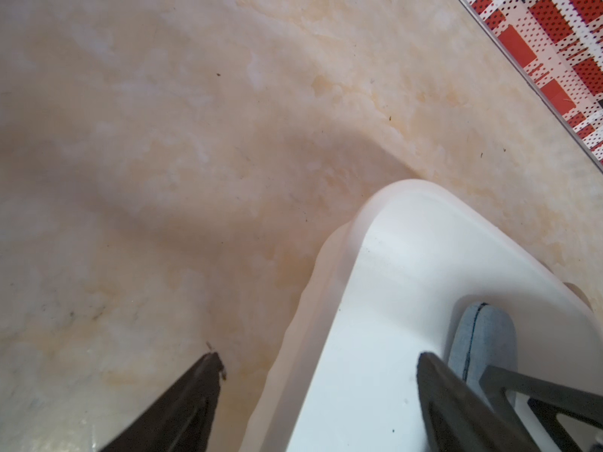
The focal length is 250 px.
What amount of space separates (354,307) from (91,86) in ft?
0.664

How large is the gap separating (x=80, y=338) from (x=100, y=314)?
0.012 m

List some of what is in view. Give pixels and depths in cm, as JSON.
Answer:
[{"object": "tabletop", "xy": [108, 156], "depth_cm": 14.4}]

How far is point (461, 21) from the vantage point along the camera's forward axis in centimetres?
29.6

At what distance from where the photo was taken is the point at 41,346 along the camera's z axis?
0.406ft

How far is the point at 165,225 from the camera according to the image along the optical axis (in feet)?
0.489

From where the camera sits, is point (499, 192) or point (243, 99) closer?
point (243, 99)

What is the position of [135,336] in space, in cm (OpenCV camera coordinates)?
(-8.5, 5.4, 13.7)

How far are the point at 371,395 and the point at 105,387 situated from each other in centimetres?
15.5

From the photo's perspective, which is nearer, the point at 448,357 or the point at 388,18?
the point at 448,357

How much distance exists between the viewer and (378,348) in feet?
0.599

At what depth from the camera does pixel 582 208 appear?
1.142 feet

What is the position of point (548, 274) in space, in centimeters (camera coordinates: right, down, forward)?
(16.8, 3.1, 16.3)

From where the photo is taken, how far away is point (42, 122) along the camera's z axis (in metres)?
0.135

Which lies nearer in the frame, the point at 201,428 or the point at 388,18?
the point at 201,428

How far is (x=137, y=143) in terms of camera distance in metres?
0.150

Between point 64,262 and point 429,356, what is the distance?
6.62 inches

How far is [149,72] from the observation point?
15.7 centimetres
